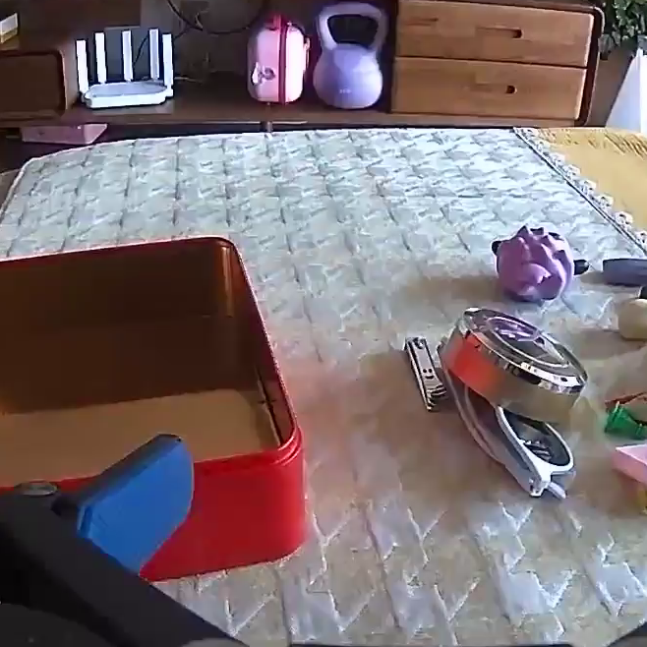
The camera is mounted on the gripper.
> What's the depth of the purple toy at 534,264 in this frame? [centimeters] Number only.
47.0
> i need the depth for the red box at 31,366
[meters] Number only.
0.375
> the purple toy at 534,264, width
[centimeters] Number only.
5.2
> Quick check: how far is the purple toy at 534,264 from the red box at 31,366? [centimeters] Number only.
31.4
